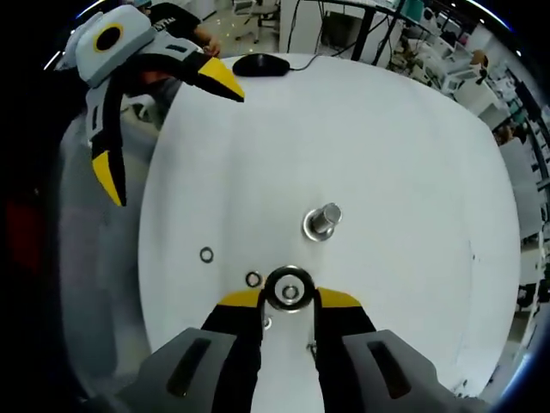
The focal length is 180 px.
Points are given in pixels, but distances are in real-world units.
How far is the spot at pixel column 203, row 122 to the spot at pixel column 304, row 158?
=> approx 6.7 inches
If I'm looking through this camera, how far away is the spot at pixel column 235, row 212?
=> It's about 8.3 inches away.
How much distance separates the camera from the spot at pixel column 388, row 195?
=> Depth: 8.7 inches.
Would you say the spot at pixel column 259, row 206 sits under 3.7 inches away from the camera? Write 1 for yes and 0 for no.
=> 0
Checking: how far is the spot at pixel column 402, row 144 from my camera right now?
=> Depth: 9.6 inches.
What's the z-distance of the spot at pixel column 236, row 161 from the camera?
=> Estimated at 9.0 inches.
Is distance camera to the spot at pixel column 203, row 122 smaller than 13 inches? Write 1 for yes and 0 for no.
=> 1
